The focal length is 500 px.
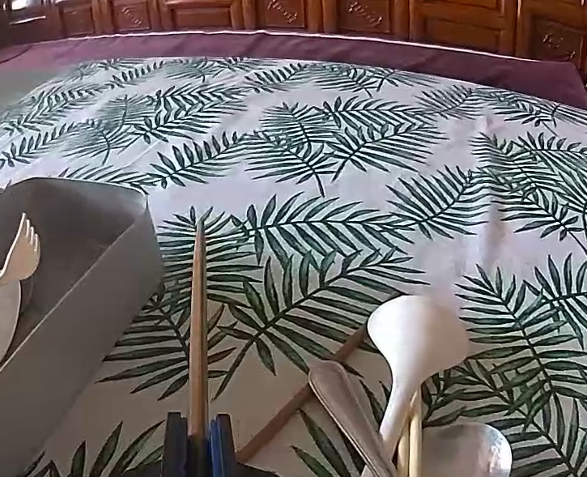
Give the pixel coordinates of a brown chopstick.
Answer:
[198,321]

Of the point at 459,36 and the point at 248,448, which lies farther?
the point at 459,36

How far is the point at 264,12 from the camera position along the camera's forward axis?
4.127ft

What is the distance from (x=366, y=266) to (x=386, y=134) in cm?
19.9

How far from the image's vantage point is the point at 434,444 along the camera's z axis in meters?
0.204

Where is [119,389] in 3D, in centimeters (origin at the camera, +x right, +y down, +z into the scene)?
(-8.9, 7.7, 23.7)

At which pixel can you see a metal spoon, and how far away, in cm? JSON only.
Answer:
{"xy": [468, 466], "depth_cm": 18.4}

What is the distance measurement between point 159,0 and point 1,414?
1.431m

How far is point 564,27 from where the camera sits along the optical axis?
0.998 m

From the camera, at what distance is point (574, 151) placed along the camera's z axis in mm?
448

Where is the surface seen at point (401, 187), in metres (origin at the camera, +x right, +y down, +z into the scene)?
(0.086, -0.041, 0.385)

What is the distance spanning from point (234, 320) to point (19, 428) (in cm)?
13.1

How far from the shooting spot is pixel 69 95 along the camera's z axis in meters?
0.608

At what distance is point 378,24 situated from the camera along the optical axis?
1168mm

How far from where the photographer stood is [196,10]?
131.9 centimetres

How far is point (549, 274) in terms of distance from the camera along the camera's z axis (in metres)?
0.303

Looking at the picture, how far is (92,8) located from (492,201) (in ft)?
4.919

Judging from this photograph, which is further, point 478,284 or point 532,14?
point 532,14

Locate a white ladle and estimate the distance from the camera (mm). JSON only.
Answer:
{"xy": [411, 337], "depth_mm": 231}

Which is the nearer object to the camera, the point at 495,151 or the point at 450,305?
the point at 450,305

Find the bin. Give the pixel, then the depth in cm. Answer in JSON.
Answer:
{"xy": [71, 377], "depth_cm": 22.4}
